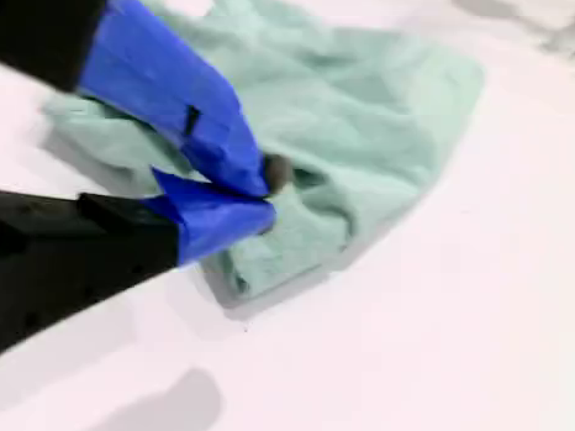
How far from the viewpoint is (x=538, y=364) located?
15.3 centimetres

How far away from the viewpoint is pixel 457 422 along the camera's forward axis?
0.456 ft

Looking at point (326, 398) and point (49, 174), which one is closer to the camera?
point (326, 398)

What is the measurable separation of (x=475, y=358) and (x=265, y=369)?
0.061m

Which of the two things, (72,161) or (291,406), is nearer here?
(291,406)

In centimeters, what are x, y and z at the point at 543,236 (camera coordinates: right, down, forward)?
(9.5, 0.9, 19.5)

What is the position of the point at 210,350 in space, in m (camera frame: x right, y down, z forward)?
(-0.022, 0.042, 0.152)

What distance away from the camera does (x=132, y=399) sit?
0.458 feet

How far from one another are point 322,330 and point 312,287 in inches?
0.69

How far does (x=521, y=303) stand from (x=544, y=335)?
0.52 inches

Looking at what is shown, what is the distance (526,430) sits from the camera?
138 millimetres

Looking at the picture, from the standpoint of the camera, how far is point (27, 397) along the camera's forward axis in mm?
138

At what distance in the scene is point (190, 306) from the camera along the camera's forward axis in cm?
16.2

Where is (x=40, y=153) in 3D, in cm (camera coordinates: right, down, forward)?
(-9.5, -2.6, 21.2)

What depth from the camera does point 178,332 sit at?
155 mm

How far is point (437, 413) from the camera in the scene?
0.141 m

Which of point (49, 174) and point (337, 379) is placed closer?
point (337, 379)

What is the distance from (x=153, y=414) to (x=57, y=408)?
23 millimetres

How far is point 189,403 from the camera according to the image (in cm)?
14.0

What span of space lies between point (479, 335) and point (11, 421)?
0.422 ft

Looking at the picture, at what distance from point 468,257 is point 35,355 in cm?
13.9
